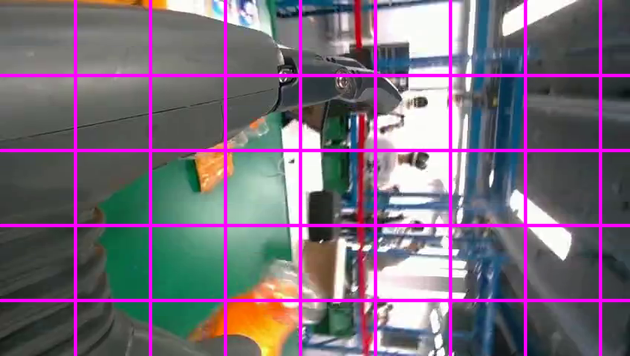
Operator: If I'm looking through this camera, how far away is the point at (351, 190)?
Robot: 2.78 metres.
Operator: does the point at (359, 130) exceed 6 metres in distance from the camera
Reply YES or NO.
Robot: NO.
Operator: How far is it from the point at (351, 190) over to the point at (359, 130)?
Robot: 0.56 metres.
